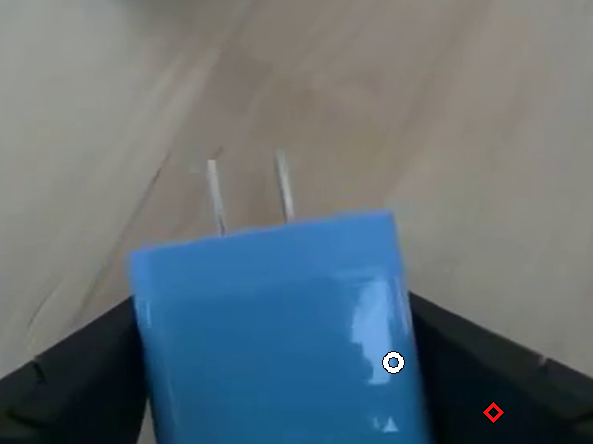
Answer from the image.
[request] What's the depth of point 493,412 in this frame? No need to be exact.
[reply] Approx. 75 millimeters.
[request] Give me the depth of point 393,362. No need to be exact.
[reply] Approx. 84 millimeters.
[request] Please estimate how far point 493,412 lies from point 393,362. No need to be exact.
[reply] Approx. 16 millimeters.
